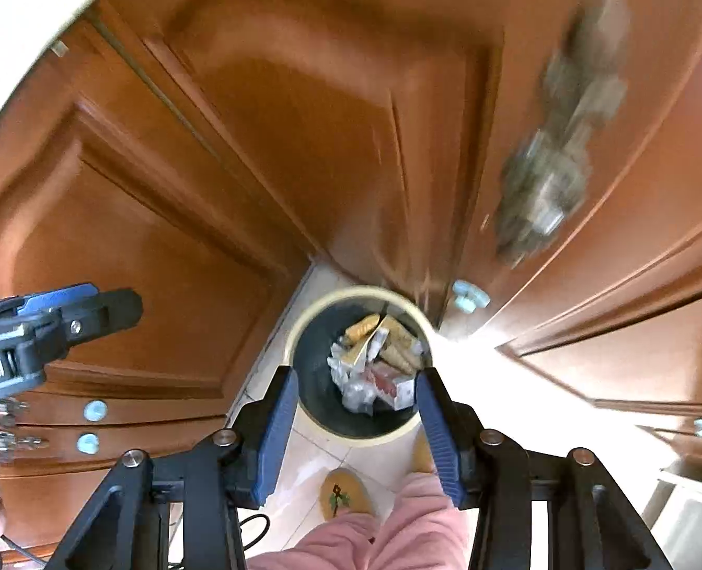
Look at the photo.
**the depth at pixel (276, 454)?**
From the lens, pixel (276, 454) is about 3.6 inches away.

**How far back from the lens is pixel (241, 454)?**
Seen from the camera, pixel (241, 454) lies at a depth of 3.2 inches.

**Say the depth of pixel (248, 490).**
Along the camera's viewing axis, pixel (248, 490) is 2.7 inches out.

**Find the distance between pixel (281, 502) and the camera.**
The photo places pixel (281, 502) at a depth of 24.6 inches.

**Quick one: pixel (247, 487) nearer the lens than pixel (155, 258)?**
Yes

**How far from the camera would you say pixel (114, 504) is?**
Along the camera's viewing axis, pixel (114, 504) is 2.1 inches out.

